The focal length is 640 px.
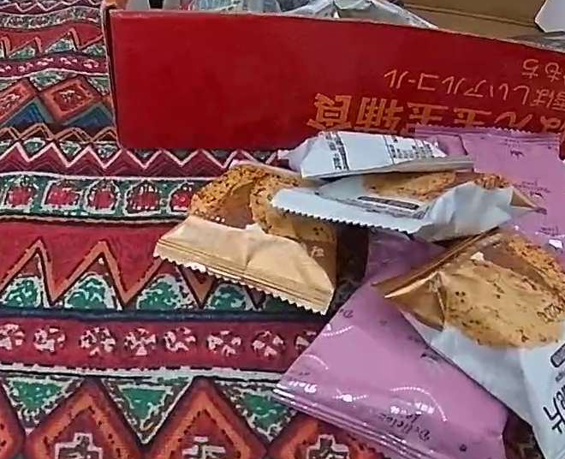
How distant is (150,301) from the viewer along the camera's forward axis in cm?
21.9

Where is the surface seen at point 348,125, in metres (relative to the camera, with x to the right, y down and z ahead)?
(0.030, -0.048, 0.288)

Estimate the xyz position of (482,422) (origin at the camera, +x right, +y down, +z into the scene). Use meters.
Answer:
(0.057, 0.052, 0.169)

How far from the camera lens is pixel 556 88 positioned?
278mm

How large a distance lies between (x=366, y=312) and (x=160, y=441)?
74 mm

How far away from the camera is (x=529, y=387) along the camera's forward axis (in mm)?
159

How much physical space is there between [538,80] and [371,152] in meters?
0.101

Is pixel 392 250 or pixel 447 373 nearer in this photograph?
pixel 447 373

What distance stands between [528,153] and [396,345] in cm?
14.3

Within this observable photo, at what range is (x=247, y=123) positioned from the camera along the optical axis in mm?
285

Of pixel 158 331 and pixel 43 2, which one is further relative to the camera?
pixel 43 2

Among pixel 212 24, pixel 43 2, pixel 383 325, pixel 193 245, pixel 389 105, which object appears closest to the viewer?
pixel 383 325

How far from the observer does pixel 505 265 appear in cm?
19.2

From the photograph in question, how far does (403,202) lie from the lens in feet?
0.683

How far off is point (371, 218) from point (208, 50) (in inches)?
4.49

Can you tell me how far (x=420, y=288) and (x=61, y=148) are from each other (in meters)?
0.186

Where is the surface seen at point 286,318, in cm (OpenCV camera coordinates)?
(0.1, 3.0, 21.9)

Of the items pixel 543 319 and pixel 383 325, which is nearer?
pixel 543 319

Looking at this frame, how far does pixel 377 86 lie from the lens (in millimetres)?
276

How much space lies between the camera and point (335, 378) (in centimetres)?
18.5

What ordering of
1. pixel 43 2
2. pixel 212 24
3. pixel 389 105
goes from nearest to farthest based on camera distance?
pixel 212 24 < pixel 389 105 < pixel 43 2

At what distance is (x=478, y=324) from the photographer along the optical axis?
173mm

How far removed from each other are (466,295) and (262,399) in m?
0.069
